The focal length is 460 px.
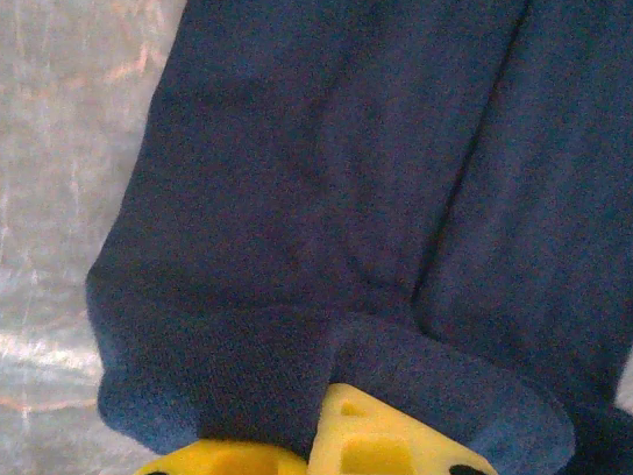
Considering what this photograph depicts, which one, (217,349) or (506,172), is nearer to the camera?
(217,349)

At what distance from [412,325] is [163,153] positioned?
0.120 m

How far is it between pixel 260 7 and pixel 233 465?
0.146 m

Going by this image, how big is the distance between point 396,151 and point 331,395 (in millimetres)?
121

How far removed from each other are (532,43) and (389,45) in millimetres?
69

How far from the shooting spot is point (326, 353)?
88mm

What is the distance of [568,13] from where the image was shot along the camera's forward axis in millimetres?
204

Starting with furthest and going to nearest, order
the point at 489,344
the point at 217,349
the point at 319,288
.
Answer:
the point at 489,344 → the point at 319,288 → the point at 217,349

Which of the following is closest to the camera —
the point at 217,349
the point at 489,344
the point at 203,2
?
the point at 217,349

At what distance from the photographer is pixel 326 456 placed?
66mm

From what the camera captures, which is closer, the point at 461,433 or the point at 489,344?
the point at 461,433

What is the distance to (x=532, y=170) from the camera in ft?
0.680

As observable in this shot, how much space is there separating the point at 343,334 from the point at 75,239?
11.0cm

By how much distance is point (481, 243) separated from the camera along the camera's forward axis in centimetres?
20.3

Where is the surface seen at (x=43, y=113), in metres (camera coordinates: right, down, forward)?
(-0.089, -0.040, 0.147)

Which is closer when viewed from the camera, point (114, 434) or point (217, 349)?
point (217, 349)

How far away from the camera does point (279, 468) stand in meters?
0.065

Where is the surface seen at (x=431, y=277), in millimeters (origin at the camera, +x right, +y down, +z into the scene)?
(49, 17, 199)

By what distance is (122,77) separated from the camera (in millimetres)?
152

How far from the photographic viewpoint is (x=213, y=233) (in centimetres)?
16.4

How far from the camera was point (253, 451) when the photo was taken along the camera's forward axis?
0.070 metres

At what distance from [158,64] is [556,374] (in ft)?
0.743

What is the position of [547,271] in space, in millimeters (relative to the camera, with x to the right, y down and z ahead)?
(110, 16, 220)
